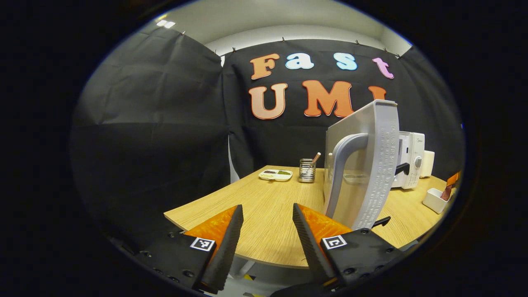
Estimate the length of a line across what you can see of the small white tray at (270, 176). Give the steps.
Actual size ≈ 16.8 cm
Edges: (259, 174), (291, 176)
Size in pixels = √((291 - 259)² + (176 - 174)²) = 32 px
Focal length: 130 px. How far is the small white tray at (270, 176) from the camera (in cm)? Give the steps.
Distance = focal length · actual size / size in pixels = 130 · 16.8 / 32 = 68.2 cm
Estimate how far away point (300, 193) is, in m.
0.458
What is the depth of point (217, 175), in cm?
97.2
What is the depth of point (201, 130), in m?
0.813
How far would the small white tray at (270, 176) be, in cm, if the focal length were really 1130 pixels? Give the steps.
Distance = focal length · actual size / size in pixels = 1130 · 16.8 / 32 = 593.2 cm
